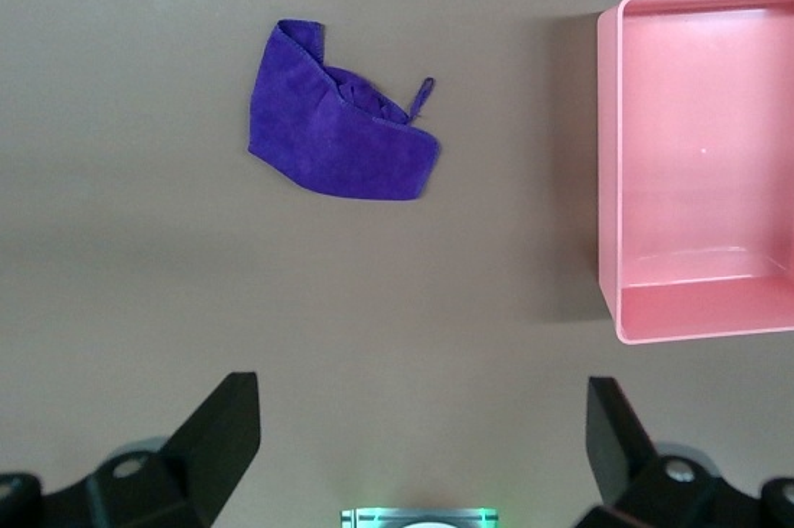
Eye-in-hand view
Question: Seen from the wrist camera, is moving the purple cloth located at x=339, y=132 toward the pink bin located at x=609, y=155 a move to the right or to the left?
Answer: Right.

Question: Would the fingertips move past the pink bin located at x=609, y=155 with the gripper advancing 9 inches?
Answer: No.

